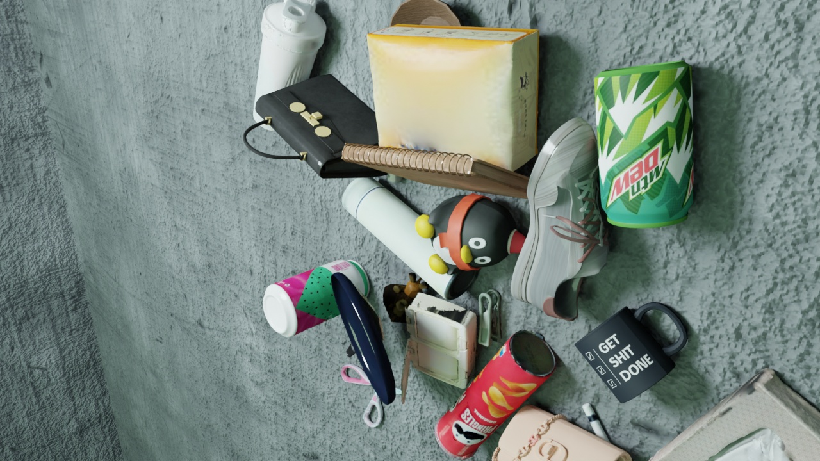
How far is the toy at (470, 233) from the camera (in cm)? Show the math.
Edge pixels: (430, 268), (523, 233)
Physical size across the view ≈ 12.2 cm
Size in the image = √((523 - 430)² + (268 - 233)²) = 99 px
Focal length ≈ 590 px
Distance from the camera = focal length · physical size / size in the image = 590 · 12.2 / 99 = 72.7 cm
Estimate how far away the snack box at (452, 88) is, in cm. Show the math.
Edge pixels: (372, 95), (538, 95)
Physical size across the view ≈ 19.3 cm
Size in the image = 538 - 372 = 166 px
Distance from the camera = focal length · physical size / size in the image = 590 · 19.3 / 166 = 68.6 cm
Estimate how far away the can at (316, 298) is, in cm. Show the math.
Edge pixels: (265, 317), (367, 276)
Physical size across the view ≈ 18.2 cm
Size in the image = √((367 - 265)² + (317 - 276)²) = 110 px
Distance from the camera = focal length · physical size / size in the image = 590 · 18.2 / 110 = 97.6 cm
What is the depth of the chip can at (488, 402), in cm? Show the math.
Edge pixels: (545, 340), (440, 447)
Physical size across the view ≈ 20.5 cm
Size in the image = √((545 - 440)² + (447 - 340)²) = 150 px
Distance from the camera = focal length · physical size / size in the image = 590 · 20.5 / 150 = 80.6 cm
